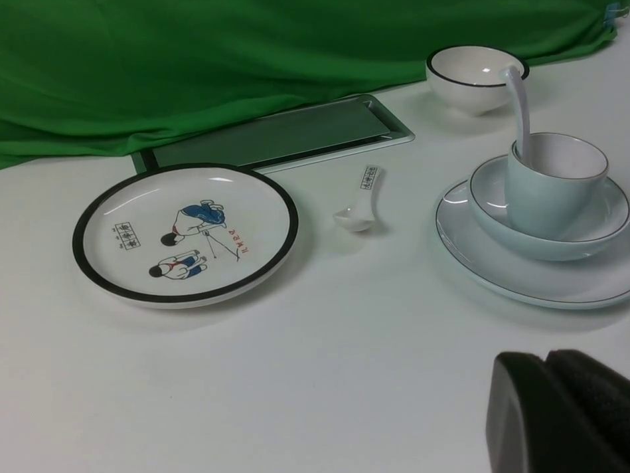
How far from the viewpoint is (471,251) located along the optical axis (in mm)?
508

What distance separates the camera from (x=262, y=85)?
0.697m

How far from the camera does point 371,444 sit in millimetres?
380

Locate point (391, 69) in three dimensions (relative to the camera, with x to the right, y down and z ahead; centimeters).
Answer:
(9.5, -20.9, 75.4)

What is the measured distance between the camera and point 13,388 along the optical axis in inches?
16.26

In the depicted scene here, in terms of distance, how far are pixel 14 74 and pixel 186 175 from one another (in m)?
0.197

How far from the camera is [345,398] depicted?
40.7 centimetres

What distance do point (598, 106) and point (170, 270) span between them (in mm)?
548

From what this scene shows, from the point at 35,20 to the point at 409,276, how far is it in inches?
16.73

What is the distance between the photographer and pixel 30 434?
38.6cm

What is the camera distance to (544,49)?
828 millimetres

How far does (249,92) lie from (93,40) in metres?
0.176

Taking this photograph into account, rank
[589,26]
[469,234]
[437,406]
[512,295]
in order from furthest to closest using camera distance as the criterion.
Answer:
[589,26], [469,234], [512,295], [437,406]

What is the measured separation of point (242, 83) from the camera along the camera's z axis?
687mm

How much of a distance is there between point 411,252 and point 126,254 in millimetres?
245

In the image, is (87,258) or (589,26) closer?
(87,258)

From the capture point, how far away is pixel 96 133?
0.640 meters

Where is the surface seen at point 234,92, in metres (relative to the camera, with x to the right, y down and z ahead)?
(-0.092, -0.166, 0.689)

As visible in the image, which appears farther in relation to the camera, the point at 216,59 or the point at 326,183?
the point at 216,59

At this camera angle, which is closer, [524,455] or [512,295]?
[524,455]

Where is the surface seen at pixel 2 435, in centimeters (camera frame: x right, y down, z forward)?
(-20.1, 12.8, 38.5)

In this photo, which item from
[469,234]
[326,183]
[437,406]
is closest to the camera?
[437,406]

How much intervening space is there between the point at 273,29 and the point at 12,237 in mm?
348
